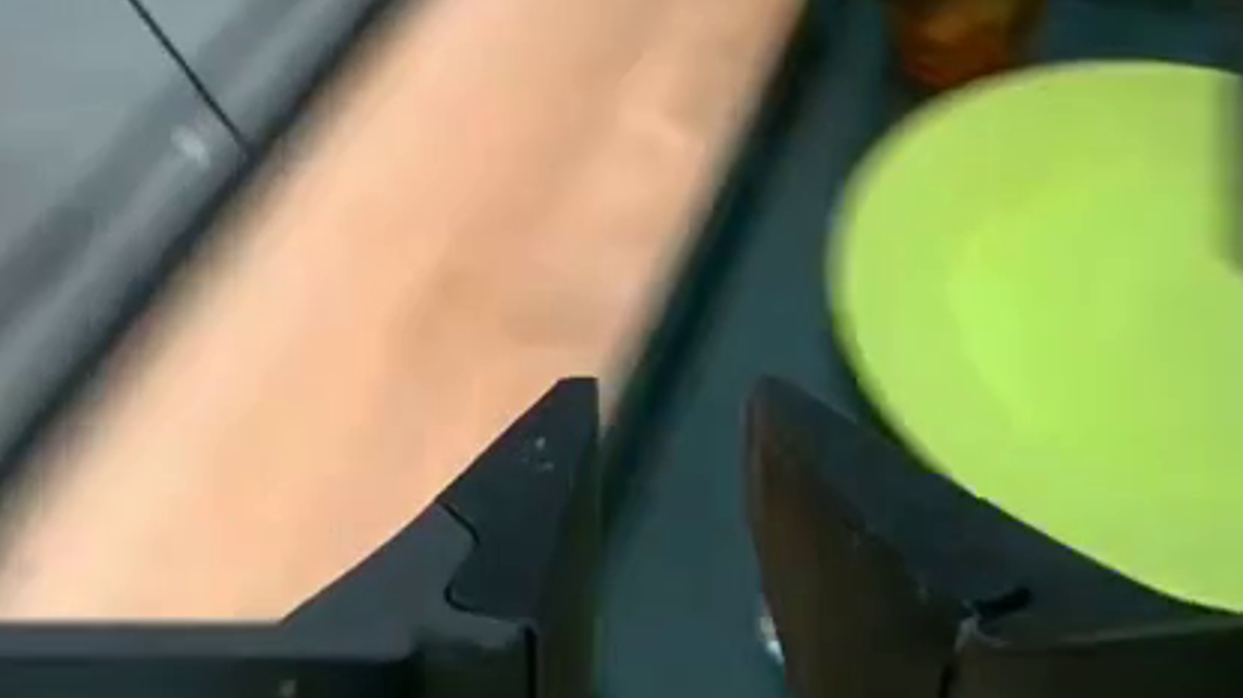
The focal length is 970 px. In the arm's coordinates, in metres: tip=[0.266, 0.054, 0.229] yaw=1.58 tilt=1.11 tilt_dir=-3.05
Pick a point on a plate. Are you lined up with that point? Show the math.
Plate: pixel (1109, 349)
Where the gripper would land if lowered straight down: below the image
Gap right in the image ≈ 0.160 m
Gap up in the image ≈ 0.168 m
Image right, in the arm's axes = (cos(yaw), sin(yaw)) = (cos(1.58), sin(1.58)) = (-0.009, 1.000)
Image up, in the arm's axes = (-sin(yaw), cos(yaw)) = (-1.000, -0.009)
Move = gap right × image right + gap up × image up = 0.160 × (-0.009, 1.000) + 0.168 × (-1.000, -0.009) = (-0.169, 0.158) m
Goal = tip + move = (0.266, 0.054) + (-0.169, 0.158) = (0.097, 0.212) m
Distance to move = √((-0.169)² + 0.158²) = 0.231 m
Lined up (within 0.02 m)? 0.231 ≥ 0.02, so no
